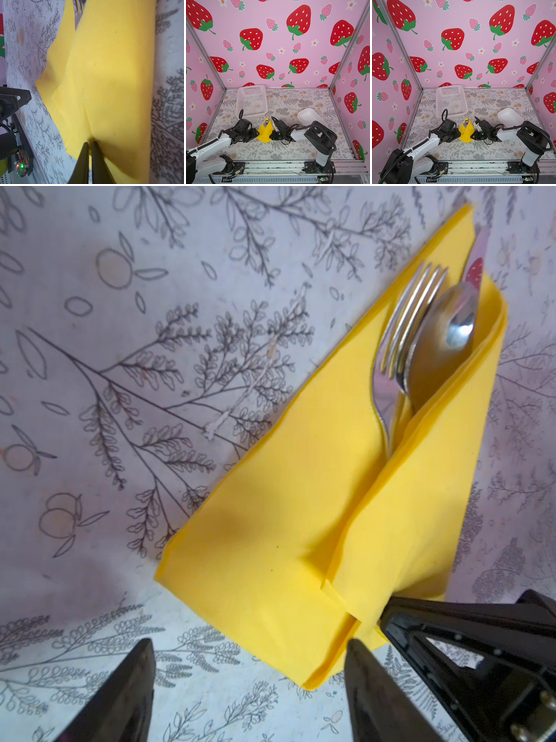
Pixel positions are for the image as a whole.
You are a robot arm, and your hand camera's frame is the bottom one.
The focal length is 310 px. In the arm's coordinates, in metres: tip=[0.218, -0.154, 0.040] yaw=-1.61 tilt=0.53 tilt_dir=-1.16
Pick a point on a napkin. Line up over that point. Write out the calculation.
Napkin: at (300, 523)
Spot straight below the gripper: (210, 600)
Error right in the picture ≈ 0.040 m
Error up in the picture ≈ 0.023 m
Picture right, in the arm's axes = (cos(yaw), sin(yaw)) = (cos(-1.61), sin(-1.61)) = (-0.039, -0.999)
Picture up, in the arm's axes = (-sin(yaw), cos(yaw)) = (0.999, -0.039)
Move = error right * picture right + error up * picture up = 0.040 * (-0.039, -0.999) + 0.023 * (0.999, -0.039) = (0.021, -0.041) m
New position = tip + move = (0.218, -0.154) + (0.021, -0.041) = (0.239, -0.195) m
Length of the move = sqrt(0.021^2 + (-0.041)^2) = 0.046 m
Lined up before moving (within 0.02 m)? 0.046 >= 0.02, so no
